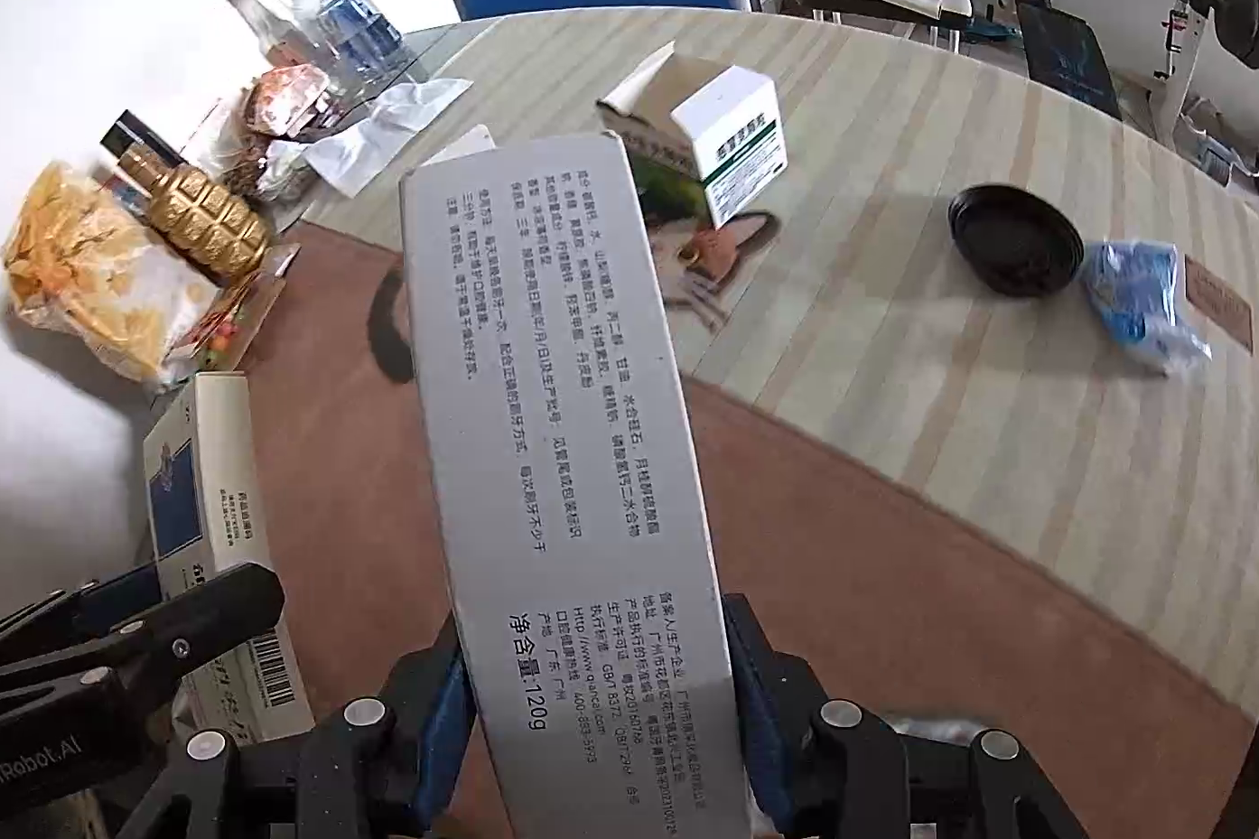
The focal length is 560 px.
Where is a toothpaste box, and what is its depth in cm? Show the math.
Location: (569, 481)
Endpoints: (454, 614), (715, 561)
Span in the image = √((715 − 454)² + (614 − 561)²) = 266 px
Physical span ≈ 4.5 cm
Distance from the camera = focal length × physical span ÷ span in the image = 560 × 4.5 ÷ 266 = 9.5 cm
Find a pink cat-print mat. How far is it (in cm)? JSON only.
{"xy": [831, 571], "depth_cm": 25.3}
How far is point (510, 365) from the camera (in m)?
0.09
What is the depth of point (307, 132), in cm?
58.7
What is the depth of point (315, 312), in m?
0.45
